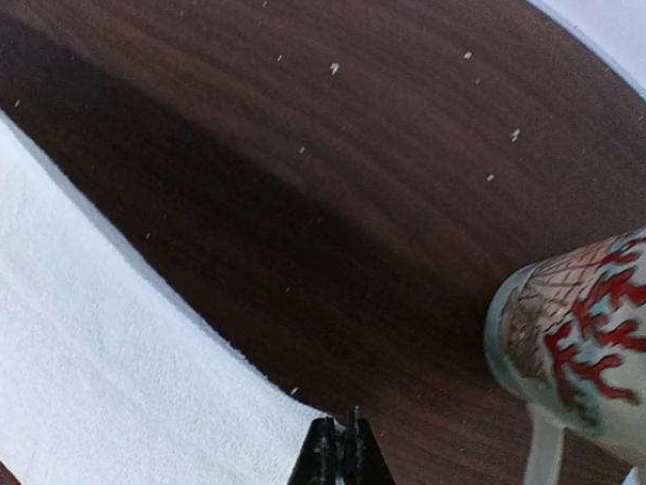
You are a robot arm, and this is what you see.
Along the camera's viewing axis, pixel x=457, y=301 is 17.3cm out.
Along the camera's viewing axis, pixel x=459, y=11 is 20.0cm out.
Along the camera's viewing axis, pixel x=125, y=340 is 16.2cm out.
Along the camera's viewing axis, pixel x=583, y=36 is 21.1cm out.
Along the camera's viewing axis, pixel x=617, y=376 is 6.9cm out.
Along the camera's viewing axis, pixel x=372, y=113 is 18.5cm out.
